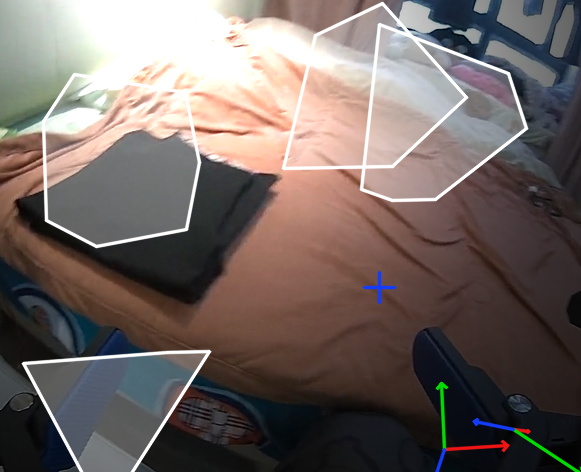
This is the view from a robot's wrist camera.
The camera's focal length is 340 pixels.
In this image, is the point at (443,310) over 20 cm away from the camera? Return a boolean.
true
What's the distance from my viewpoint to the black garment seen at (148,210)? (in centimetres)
about 40.6 cm
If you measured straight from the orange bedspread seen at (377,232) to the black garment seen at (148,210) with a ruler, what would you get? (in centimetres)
about 36.4 cm
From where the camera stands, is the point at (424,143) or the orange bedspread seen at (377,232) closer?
the orange bedspread seen at (377,232)
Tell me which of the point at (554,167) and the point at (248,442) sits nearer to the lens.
the point at (248,442)
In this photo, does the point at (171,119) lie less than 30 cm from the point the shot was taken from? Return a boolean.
false
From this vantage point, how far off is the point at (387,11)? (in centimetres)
about 139.2 cm
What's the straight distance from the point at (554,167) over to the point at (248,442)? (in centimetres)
about 196.3 cm
